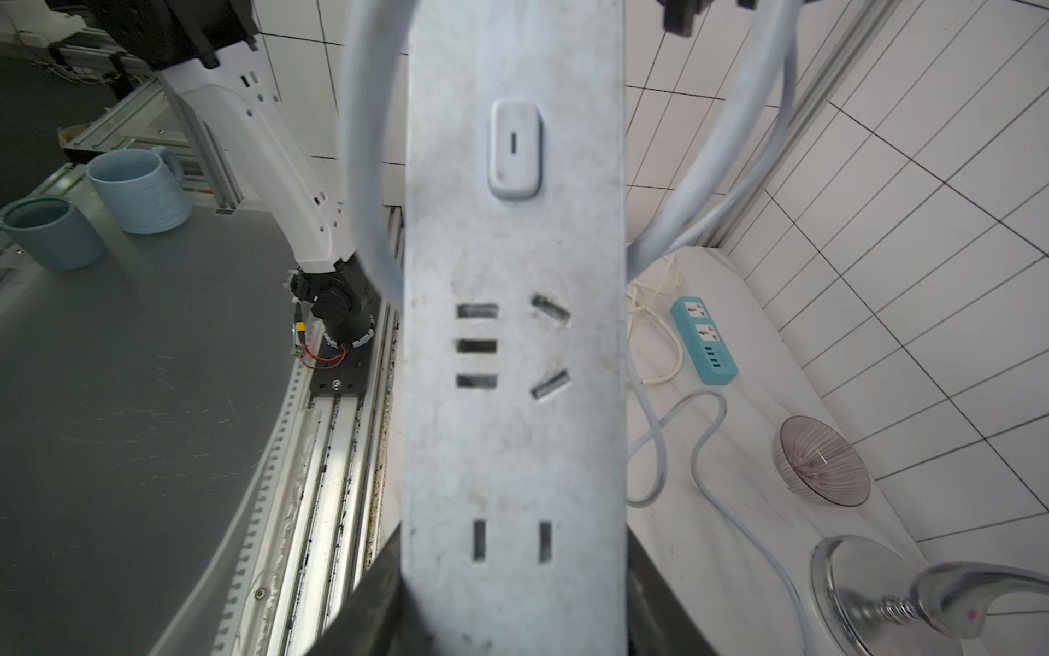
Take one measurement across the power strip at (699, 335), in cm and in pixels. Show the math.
Physical size ≈ 16.2 cm
Opposite edges: (680, 296), (724, 384)
Size in the image = sqrt((724 - 680)^2 + (384 - 296)^2) = 98 px
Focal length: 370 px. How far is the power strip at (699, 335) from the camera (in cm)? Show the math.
Depth = focal length * physical size / size in the image = 370 * 16.2 / 98 = 61.2 cm
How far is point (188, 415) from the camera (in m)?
0.442
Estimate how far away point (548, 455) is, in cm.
8.0
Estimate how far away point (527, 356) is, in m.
0.080
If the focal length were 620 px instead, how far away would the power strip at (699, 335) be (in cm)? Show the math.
Depth = focal length * physical size / size in the image = 620 * 16.2 / 98 = 102.5 cm
